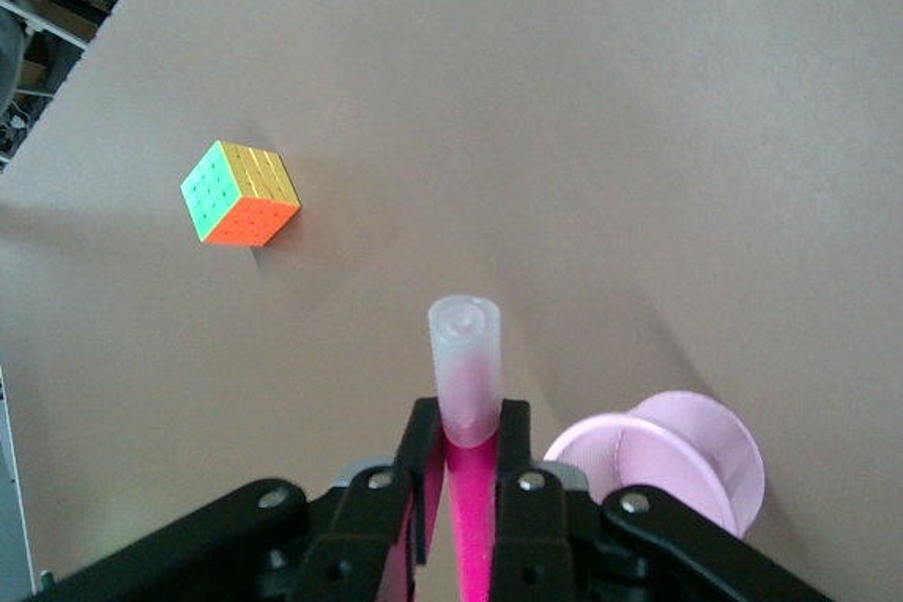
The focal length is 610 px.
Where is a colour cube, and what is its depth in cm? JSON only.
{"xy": [241, 194], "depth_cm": 46.6}
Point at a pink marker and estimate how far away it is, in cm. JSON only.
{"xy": [465, 367], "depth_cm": 13.9}
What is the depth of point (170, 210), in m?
0.615
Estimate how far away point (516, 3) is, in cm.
42.1
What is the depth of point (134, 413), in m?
0.618
